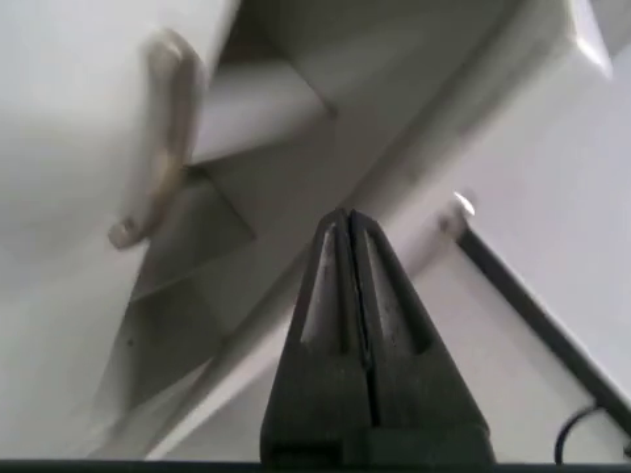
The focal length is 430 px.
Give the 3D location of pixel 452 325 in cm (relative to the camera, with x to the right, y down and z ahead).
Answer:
(36.0, 23.5, 112.8)

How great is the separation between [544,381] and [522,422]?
0.165 metres

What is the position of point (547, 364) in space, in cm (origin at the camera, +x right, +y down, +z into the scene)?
(64.2, 35.6, 117.9)

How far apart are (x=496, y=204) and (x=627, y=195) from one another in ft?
0.961

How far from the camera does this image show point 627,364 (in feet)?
3.510

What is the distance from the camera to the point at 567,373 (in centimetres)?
118.4

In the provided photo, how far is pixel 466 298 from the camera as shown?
3.919ft

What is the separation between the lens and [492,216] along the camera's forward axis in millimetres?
1174

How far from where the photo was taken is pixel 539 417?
3.525 feet

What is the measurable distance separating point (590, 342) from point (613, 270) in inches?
8.51

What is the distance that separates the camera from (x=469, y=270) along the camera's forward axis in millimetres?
1260

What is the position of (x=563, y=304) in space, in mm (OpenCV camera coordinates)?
(655, 180, 1130)

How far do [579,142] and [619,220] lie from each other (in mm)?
202

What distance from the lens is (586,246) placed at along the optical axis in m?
1.046

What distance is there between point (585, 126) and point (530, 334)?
0.585 metres

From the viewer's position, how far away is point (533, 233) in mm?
1122

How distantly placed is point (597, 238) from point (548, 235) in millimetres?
108

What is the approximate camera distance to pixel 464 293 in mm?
1204
